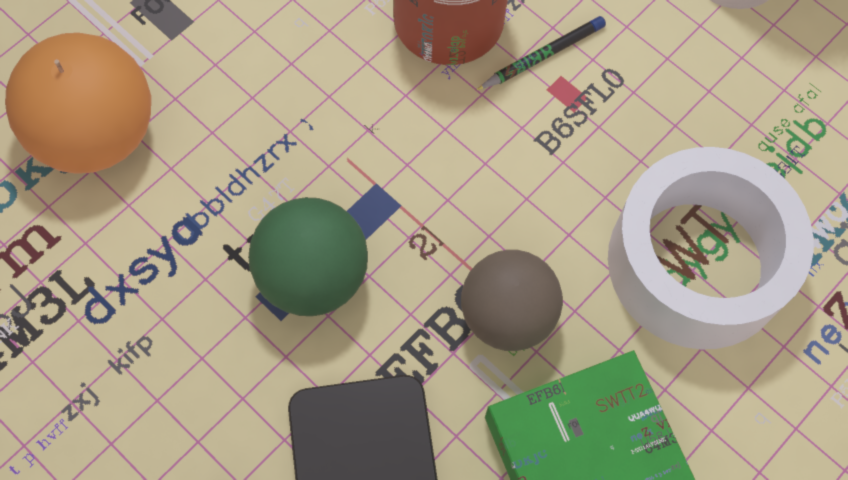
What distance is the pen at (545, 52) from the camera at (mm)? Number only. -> 721
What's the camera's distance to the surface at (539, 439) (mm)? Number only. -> 609
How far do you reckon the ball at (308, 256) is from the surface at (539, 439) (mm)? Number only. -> 157
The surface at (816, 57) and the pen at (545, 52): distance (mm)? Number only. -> 175
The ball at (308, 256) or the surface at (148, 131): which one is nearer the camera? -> ball at (308, 256)
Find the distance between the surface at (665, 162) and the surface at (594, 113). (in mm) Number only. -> 80
